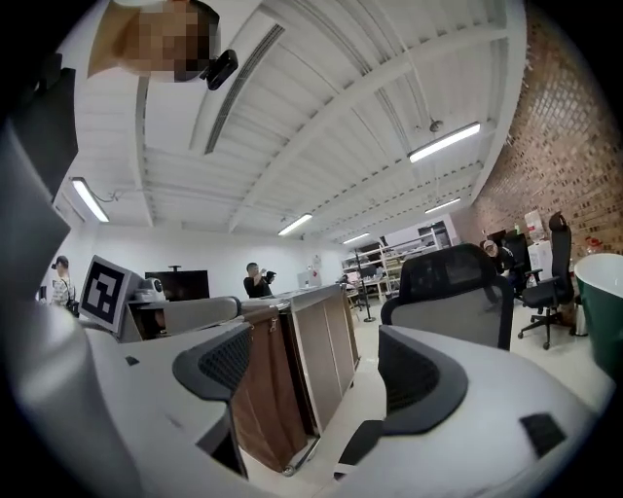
The surface at (303, 356) nearer to the lens than the surface at (291, 239)? True or false?
true

please estimate depth for the surface at (277, 154)
Answer in metres.
1.85

need distance the surface at (370, 347) to the surface at (328, 272)
Answer in metres.
3.94

the depth at the surface at (328, 272)? Answer in metres.
5.81

Looking at this photo, what's the depth of the surface at (309, 184)? Answer in metres.
2.70

Compare the depth of the surface at (241, 295) and the surface at (370, 347). Which is farther?
surface at (241, 295)

